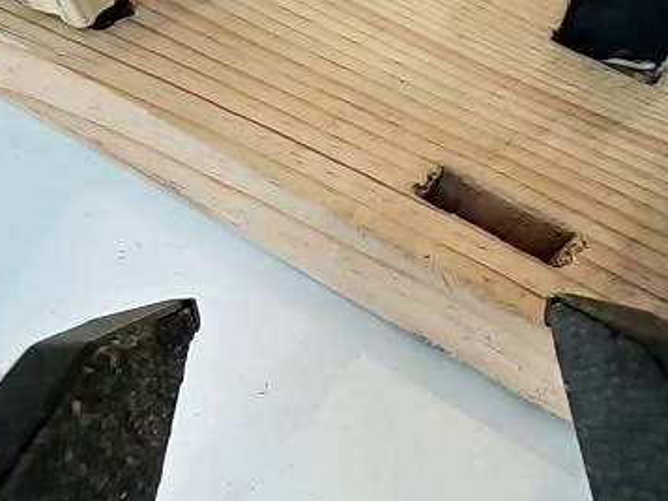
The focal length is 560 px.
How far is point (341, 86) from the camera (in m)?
0.168
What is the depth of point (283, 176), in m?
0.144
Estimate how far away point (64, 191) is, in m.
0.171
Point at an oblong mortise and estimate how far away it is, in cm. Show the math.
Pixel: (448, 191)
Endpoints: (428, 179), (574, 255)
Apparent span = √((574 − 428)² + (255 − 179)²) = 165 px
Physical span ≈ 4.1 cm
Depth = focal length × physical span / apparent span = 560 × 4.1 / 165 = 13.9 cm
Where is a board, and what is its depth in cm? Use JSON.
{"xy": [358, 94], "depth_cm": 16.7}
